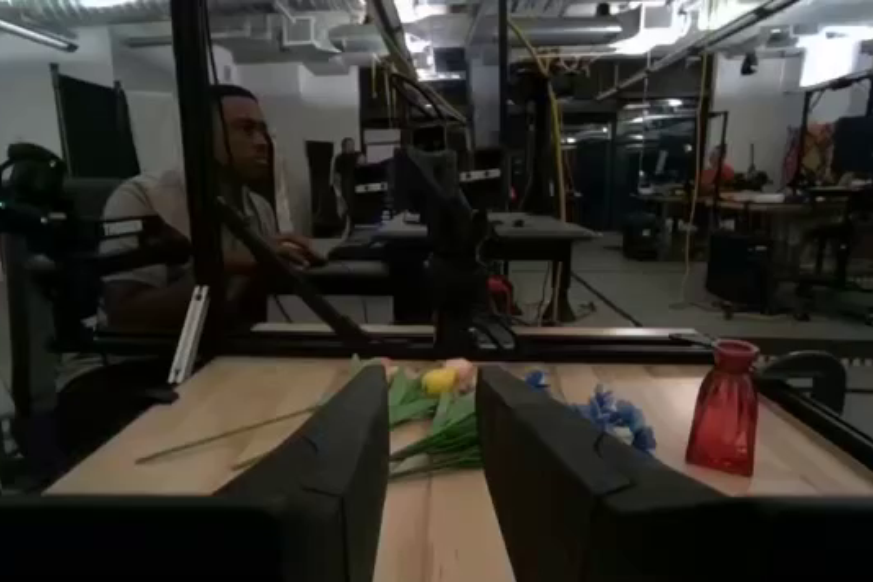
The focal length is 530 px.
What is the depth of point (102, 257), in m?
0.83
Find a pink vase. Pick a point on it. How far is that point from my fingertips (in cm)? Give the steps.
Where the fingertips would meet: pixel (437, 386), depth ≈ 10.9 cm
Pink vase: pixel (720, 448), depth ≈ 46.6 cm
Forward = object depth − fingertip depth = 46.6 − 10.9 = 35.7 cm
Right of the fingertips ≈ 28.5 cm
Down from the fingertips ≈ 11.6 cm
Distance = √(forward² + right² + down²) = √(35.7² + 28.5² + 11.6²) = 47.1 cm
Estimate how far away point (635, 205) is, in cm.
522.2
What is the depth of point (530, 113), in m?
1.37
